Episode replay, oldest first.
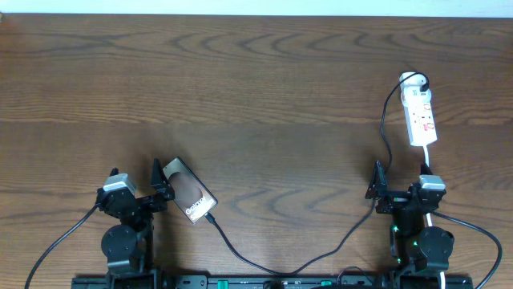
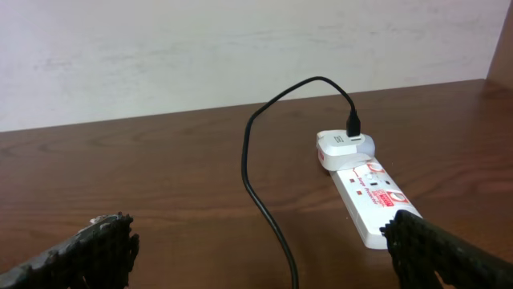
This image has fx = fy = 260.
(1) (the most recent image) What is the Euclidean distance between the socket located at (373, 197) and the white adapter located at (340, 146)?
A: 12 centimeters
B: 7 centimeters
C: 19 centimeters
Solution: B
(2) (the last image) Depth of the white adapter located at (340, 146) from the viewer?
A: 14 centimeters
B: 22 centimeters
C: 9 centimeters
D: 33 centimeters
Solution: D
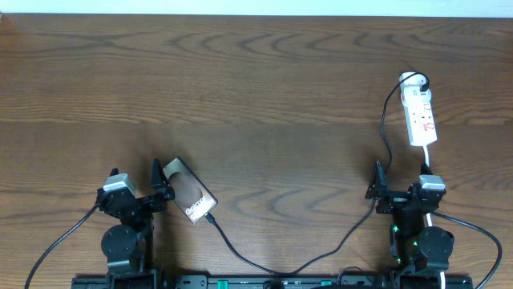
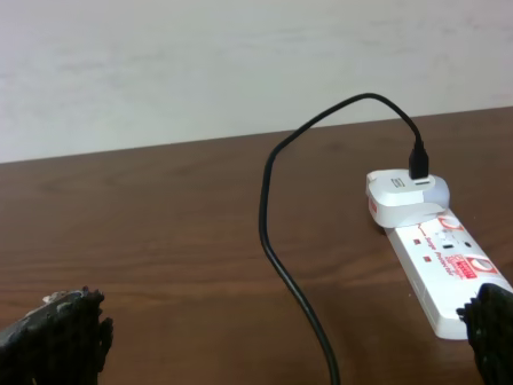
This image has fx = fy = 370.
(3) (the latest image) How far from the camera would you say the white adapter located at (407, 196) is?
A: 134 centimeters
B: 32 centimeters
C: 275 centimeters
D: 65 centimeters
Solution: B
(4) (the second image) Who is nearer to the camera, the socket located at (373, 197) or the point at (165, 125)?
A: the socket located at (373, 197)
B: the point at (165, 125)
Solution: A
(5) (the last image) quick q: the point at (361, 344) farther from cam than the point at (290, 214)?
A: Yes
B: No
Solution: B
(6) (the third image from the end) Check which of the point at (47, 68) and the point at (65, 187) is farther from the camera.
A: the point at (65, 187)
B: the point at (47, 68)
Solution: B
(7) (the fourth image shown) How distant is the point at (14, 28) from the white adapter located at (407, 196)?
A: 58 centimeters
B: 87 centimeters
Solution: A
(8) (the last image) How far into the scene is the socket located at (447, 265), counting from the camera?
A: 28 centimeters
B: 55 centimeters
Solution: A
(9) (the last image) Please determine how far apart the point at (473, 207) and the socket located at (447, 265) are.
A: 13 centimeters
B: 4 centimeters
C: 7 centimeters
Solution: A
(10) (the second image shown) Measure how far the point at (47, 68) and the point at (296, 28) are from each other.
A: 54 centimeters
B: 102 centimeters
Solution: A
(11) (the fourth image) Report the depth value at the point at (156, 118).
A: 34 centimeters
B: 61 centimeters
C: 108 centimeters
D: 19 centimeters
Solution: B
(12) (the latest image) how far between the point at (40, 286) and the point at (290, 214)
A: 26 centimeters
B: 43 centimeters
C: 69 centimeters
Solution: A
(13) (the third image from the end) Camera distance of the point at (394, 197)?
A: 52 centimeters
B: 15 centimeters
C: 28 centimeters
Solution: C
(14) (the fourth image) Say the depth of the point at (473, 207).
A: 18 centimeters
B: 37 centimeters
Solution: B
